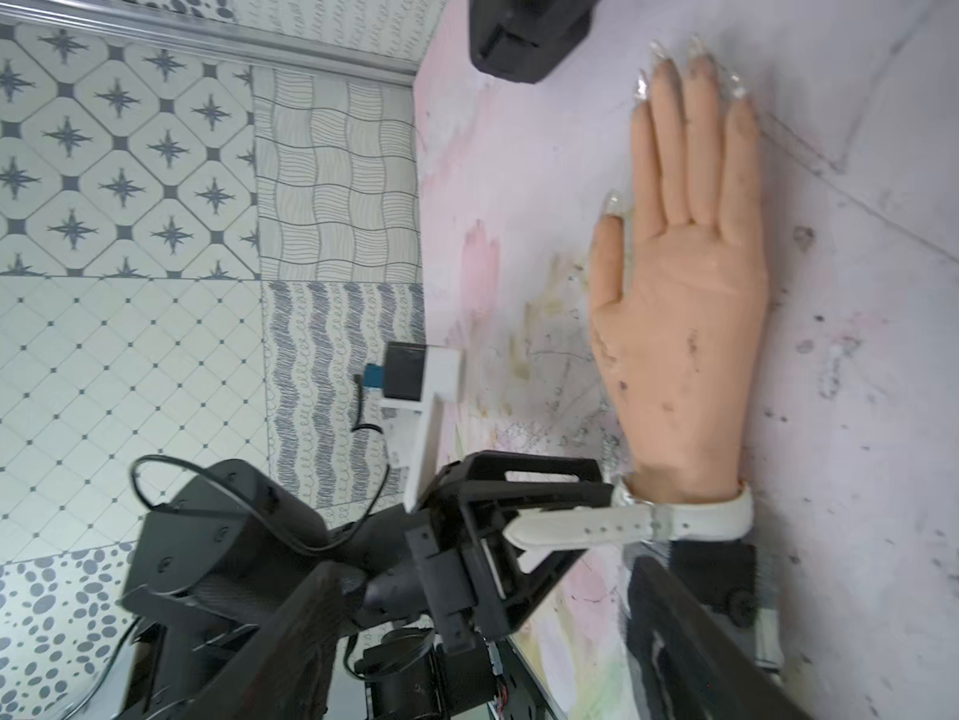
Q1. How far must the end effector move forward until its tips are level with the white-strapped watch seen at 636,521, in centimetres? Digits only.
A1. 5.8

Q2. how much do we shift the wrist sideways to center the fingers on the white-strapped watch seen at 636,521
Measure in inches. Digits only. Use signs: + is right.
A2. 2.5

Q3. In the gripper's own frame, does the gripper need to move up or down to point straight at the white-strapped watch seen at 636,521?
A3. down

